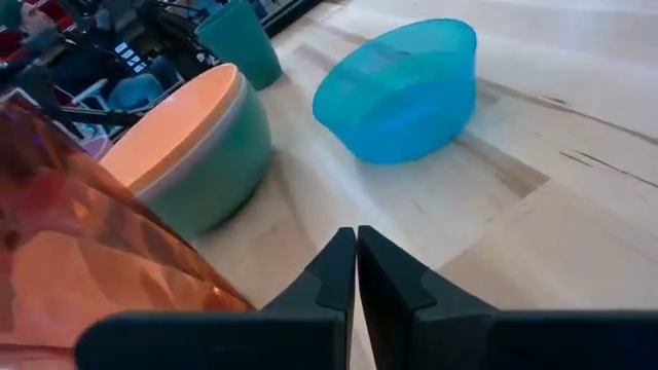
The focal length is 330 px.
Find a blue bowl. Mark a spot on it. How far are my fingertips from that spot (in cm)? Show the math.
Where the fingertips would meet: pixel (361, 242), depth ≈ 10.9 cm
Blue bowl: pixel (394, 101), depth ≈ 27.8 cm
Ahead = object depth - fingertip depth = 27.8 - 10.9 = 16.9 cm
Right of the fingertips ≈ 4.4 cm
Down from the fingertips ≈ -8.8 cm
Straight-line distance = √(ahead² + right² + down²) = √(16.9² + 4.4² + (-8.8)²) = 19.6 cm
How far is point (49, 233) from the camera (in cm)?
11.1
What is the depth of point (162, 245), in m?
0.15
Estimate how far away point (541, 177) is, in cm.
17.0
